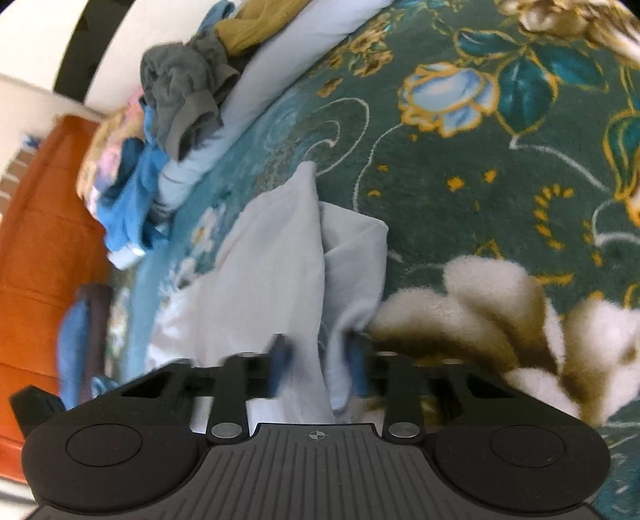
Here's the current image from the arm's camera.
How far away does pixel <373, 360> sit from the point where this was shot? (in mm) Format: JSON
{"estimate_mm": 98}
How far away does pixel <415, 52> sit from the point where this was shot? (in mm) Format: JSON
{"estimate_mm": 186}
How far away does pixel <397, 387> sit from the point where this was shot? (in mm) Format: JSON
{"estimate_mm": 76}
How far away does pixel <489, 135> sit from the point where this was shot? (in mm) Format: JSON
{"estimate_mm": 130}
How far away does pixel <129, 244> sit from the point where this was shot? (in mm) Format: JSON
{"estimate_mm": 547}
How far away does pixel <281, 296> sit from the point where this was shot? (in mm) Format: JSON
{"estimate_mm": 167}
